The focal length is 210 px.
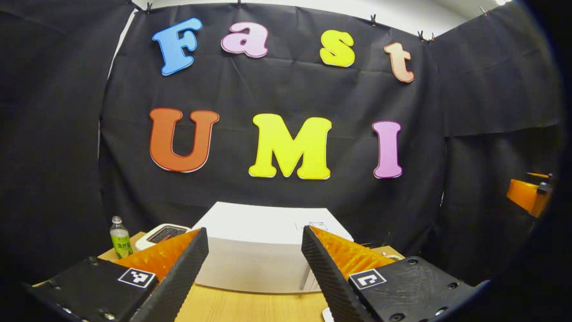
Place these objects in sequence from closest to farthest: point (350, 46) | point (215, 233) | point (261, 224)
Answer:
point (215, 233) < point (261, 224) < point (350, 46)

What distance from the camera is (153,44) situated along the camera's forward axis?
0.719 m

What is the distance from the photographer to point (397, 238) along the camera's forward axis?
3.052ft

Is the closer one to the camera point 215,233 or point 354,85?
point 215,233

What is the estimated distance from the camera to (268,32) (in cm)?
82.7

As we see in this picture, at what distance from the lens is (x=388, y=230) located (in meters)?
0.920

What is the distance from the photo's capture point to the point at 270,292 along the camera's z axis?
45.6cm

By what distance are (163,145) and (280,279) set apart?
729 millimetres

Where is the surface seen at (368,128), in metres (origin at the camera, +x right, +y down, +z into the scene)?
(0.386, -0.156, 0.888)

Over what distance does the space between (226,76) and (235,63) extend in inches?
3.33

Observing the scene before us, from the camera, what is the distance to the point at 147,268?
0.075 meters

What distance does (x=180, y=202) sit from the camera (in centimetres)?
78.3

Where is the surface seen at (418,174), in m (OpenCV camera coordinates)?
(0.699, 0.102, 0.925)

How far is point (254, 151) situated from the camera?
83.6 centimetres

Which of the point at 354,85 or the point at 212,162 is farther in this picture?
the point at 354,85

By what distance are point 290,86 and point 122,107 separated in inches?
31.38

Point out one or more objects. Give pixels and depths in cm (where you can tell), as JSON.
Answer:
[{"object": "wooden table", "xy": [237, 319]}, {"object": "white microwave oven", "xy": [253, 248], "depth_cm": 43.2}, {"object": "white appliance", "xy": [163, 233], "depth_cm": 51.4}, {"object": "green bottle", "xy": [120, 236], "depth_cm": 42.2}]

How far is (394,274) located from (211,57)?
3.311ft
